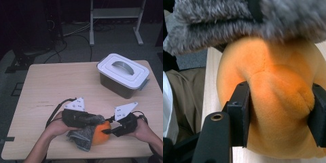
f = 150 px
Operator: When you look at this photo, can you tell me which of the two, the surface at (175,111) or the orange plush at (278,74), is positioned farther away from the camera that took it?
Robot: the surface at (175,111)
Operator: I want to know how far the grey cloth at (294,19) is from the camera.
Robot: 7.8 centimeters
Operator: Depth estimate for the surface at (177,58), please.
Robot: 124.5 centimeters
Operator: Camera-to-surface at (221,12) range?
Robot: 9.6 centimeters
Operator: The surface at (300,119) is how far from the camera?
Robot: 7.9 centimeters
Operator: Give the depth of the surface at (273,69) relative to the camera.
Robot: 7.9 centimeters
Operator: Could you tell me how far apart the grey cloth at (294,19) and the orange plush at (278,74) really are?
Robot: 3.2 centimeters
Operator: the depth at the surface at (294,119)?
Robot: 7.8 centimeters
